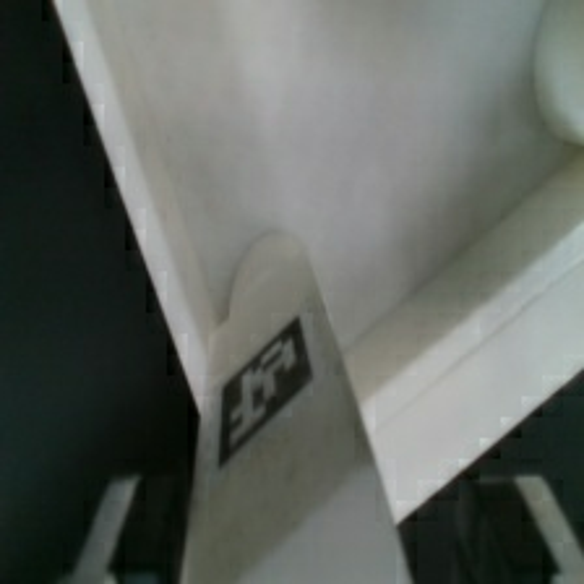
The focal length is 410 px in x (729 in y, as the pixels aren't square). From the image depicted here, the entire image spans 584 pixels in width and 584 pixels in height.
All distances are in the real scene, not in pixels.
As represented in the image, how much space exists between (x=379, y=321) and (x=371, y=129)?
0.039m

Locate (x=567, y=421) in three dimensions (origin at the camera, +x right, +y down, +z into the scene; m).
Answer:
(0.110, 0.031, 0.168)

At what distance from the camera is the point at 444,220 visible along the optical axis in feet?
0.482

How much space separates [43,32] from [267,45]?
2.69 inches

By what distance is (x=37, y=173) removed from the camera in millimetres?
133

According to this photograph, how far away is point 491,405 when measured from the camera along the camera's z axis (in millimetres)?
129

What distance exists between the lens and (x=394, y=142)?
0.141 m

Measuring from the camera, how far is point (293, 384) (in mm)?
81

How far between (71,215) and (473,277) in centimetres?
13.3

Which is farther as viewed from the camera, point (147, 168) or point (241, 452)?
point (147, 168)

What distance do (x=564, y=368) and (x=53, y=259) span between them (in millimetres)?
166

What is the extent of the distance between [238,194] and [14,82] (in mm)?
71

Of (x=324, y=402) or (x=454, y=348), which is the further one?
(x=454, y=348)

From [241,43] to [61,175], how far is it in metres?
0.063

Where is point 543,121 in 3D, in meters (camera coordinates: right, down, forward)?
(0.086, -0.032, 0.144)

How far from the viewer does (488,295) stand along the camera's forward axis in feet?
0.413

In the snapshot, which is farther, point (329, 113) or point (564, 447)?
point (564, 447)

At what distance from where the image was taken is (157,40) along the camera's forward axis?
129mm

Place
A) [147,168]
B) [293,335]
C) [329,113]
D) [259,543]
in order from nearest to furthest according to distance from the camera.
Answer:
[259,543] < [293,335] < [147,168] < [329,113]

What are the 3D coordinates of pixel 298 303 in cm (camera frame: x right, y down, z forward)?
(0.1, 0.2, 10.4)

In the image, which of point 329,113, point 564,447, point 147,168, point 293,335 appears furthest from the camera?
point 564,447

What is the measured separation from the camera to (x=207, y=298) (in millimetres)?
142

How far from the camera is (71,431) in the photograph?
0.487 ft
